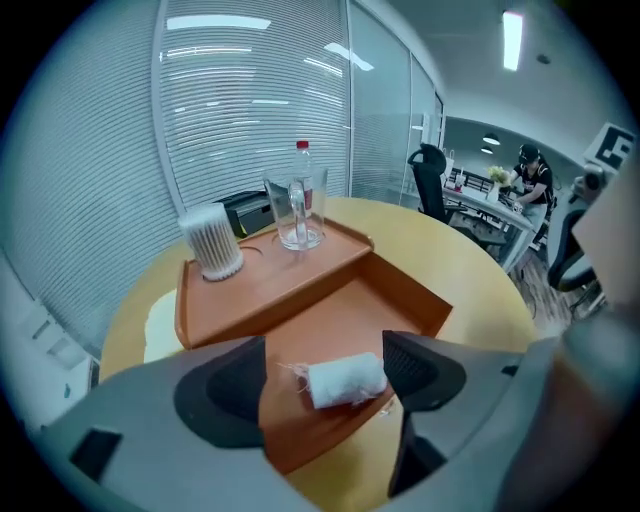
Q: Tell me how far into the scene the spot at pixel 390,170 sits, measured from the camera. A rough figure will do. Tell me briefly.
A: It's 1.39 meters away.
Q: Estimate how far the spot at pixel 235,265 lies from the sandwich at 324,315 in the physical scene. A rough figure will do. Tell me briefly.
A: I don't see any sandwich in this image.
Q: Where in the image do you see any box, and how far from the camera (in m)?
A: 352,319, 0.18 meters
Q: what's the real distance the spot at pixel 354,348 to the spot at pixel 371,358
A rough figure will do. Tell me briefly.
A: Somewhere around 0.04 meters.
